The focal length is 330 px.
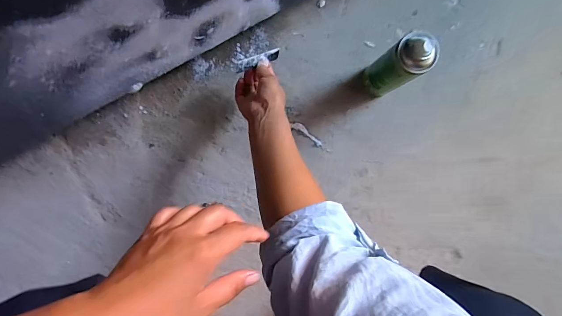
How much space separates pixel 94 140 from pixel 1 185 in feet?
0.602

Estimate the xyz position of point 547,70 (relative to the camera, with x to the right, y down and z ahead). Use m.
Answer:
(0.529, -0.172, 0.708)

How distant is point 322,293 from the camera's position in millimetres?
272

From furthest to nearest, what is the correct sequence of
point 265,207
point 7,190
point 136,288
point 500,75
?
point 500,75, point 7,190, point 265,207, point 136,288

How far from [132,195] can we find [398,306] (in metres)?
0.516

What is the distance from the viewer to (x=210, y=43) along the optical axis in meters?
0.548

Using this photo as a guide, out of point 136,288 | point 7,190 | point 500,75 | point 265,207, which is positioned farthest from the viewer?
point 500,75

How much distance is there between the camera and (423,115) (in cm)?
67.3

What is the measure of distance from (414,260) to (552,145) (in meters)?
0.378

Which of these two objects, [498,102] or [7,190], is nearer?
[7,190]

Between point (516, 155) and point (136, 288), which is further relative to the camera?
point (516, 155)

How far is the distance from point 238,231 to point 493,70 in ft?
2.172

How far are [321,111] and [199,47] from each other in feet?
0.847

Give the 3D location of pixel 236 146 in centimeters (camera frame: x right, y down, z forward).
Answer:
(-8.8, -2.1, 63.6)

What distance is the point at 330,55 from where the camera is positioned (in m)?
0.663

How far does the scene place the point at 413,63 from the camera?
1.726 feet

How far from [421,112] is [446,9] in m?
0.220

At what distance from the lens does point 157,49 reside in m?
0.469

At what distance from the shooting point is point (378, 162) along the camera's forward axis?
664 mm

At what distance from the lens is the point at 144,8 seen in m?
0.362

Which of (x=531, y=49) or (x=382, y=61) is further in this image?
(x=531, y=49)

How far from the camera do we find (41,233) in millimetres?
583

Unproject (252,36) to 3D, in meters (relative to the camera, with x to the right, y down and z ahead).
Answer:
(-0.057, -0.233, 0.647)
